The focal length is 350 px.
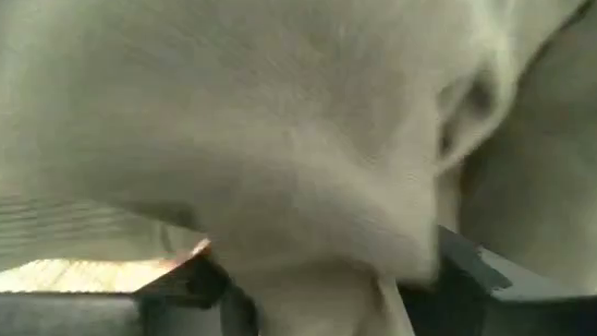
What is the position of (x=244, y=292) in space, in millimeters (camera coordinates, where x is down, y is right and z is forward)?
(24, -10, 69)

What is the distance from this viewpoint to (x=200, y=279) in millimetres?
62

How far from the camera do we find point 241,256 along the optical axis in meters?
0.07

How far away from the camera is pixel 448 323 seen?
0.238 ft

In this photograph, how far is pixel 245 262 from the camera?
0.226 ft

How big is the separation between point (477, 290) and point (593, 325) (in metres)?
0.02

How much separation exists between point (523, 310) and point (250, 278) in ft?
0.15

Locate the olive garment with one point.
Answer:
[315,289]

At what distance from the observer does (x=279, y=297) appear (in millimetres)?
76

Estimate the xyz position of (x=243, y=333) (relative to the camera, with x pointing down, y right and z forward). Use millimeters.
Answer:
(32, -11, 70)

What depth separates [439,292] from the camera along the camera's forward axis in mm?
75

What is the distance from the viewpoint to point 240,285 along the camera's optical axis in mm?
66

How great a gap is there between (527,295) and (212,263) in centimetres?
5.4

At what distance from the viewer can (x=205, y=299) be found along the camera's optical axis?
50mm
